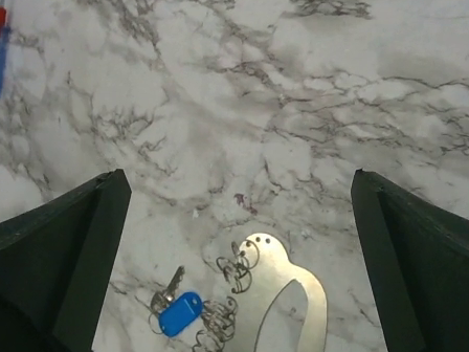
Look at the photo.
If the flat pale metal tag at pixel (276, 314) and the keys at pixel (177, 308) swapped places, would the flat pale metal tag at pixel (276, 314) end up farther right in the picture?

No

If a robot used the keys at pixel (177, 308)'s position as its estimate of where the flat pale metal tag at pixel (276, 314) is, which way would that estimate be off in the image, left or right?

Left

